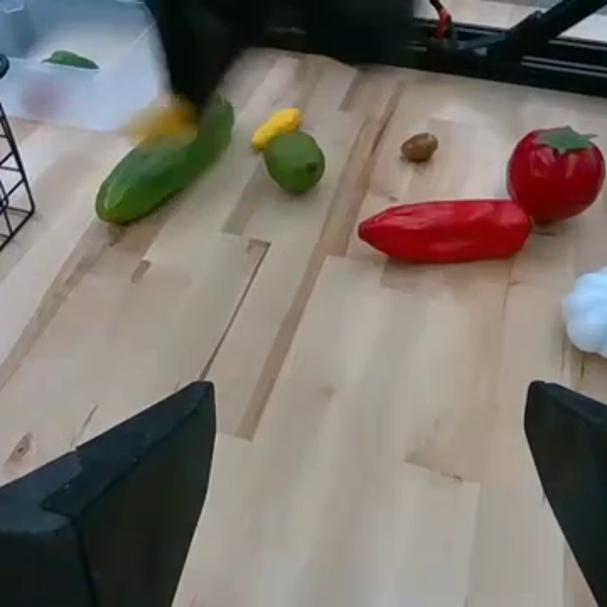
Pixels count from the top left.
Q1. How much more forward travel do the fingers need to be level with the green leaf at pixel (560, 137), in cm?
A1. 31.9cm

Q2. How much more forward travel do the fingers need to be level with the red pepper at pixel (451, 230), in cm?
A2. 28.8cm

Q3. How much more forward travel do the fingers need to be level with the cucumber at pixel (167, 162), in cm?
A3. 34.7cm

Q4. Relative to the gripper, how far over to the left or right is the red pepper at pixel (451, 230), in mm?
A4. 79mm to the right

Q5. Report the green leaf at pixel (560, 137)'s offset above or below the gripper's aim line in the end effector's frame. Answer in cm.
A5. 3.8cm up

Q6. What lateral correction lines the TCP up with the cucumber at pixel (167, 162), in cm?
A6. 13.4cm to the left

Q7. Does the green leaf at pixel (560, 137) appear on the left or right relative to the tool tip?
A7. Right

